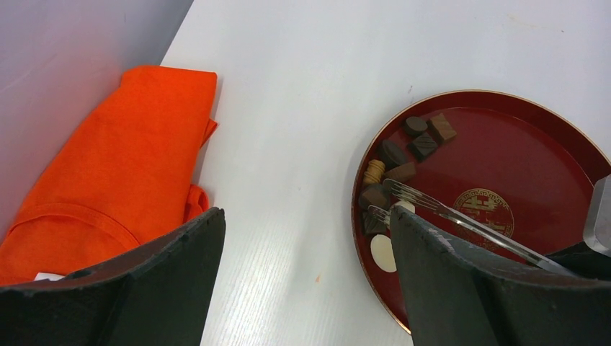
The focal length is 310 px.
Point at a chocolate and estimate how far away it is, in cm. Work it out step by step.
Position in the image: (423, 145)
Edge pixels: (413, 154), (432, 138)
Span in pixels = √((432 - 413)² + (154 - 138)²) = 25 px
Physical span ≈ 2.8 cm
Distance = focal length · physical span / span in pixels = 310 · 2.8 / 25 = 34.7 cm
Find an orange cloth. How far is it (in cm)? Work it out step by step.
Position in the image: (111, 192)
Edge pixels: (53, 272), (215, 82)
Span in pixels = √((215 - 53)² + (272 - 82)²) = 250 px
Physical span ≈ 26.6 cm
Distance = focal length · physical span / span in pixels = 310 · 26.6 / 250 = 33.0 cm
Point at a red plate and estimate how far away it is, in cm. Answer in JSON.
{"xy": [520, 163], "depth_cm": 36.8}
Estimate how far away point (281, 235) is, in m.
0.350
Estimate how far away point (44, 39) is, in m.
0.297
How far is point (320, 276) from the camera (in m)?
0.337
